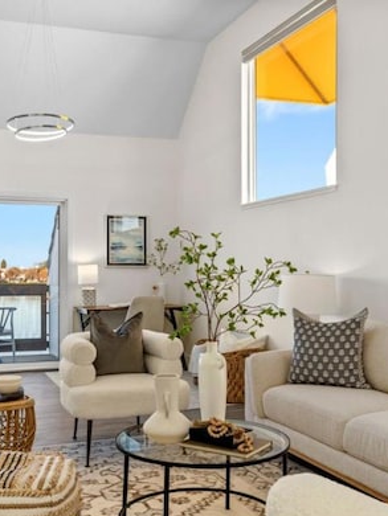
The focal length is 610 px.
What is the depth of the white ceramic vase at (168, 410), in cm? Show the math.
Opposite edges: (166, 374), (166, 443)
Real size ≈ 29.9 cm
Size in pixels = 443 - 374 = 69 px
Depth = focal length · real size / size in pixels = 610 · 29.9 / 69 = 264.3 cm
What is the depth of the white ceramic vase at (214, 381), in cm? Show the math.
Opposite edges: (212, 340), (212, 419)
Real size ≈ 36.3 cm
Size in pixels = 419 - 340 = 79 px
Depth = focal length · real size / size in pixels = 610 · 36.3 / 79 = 280.3 cm
